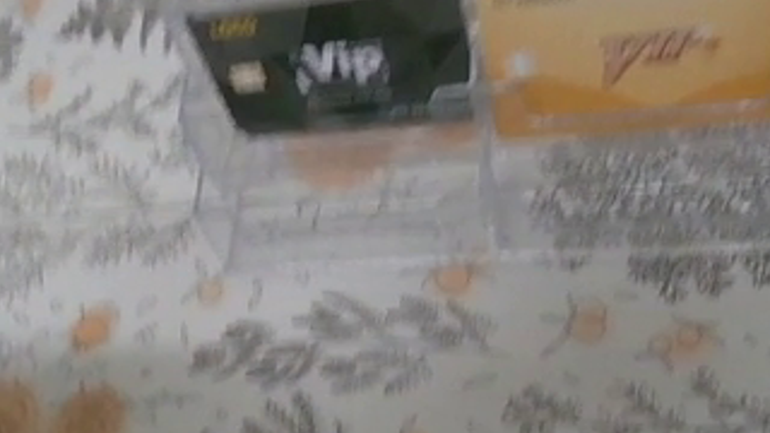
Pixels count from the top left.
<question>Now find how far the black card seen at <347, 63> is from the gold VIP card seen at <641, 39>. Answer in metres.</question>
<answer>~0.090 m</answer>
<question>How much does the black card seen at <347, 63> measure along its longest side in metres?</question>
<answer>~0.085 m</answer>
